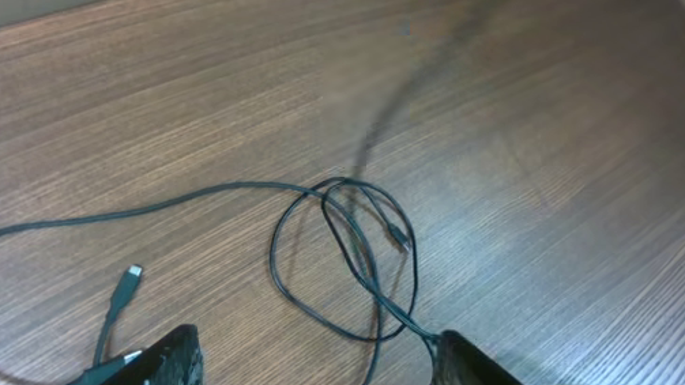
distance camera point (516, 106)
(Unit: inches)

20.0 inches

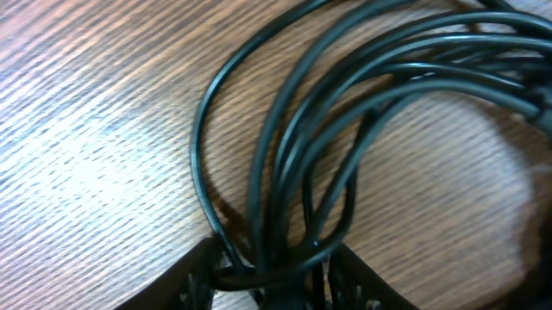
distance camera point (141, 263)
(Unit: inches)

3.9 inches

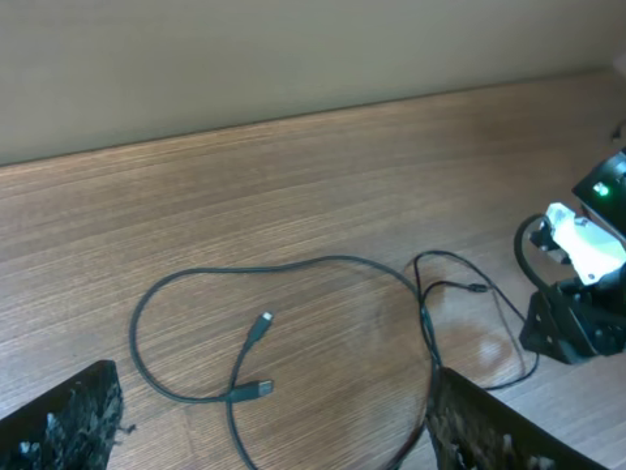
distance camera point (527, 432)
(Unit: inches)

2.6 inches

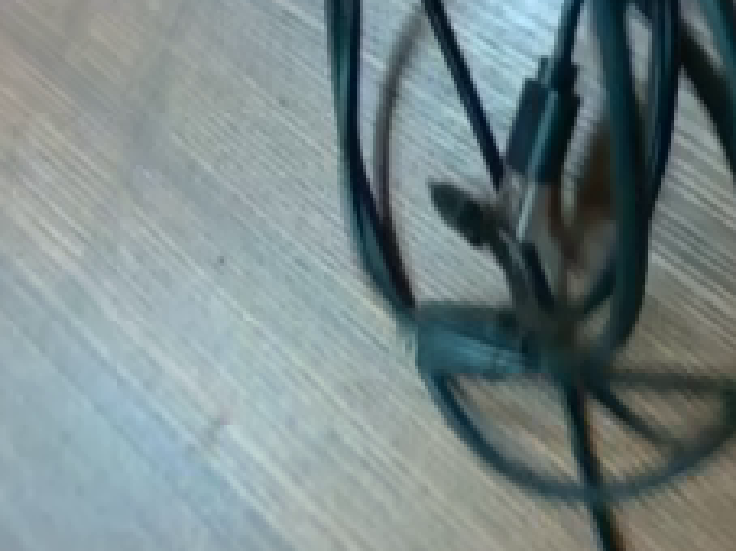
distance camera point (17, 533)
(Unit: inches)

12.5 inches

